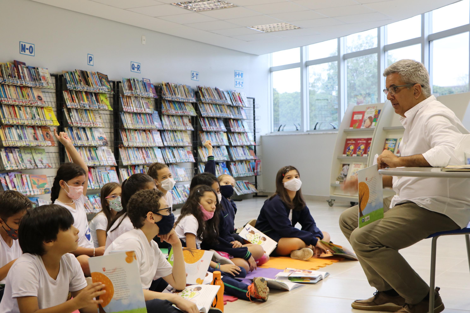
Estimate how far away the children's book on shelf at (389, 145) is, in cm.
725.8
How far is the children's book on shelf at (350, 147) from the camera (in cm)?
798.0
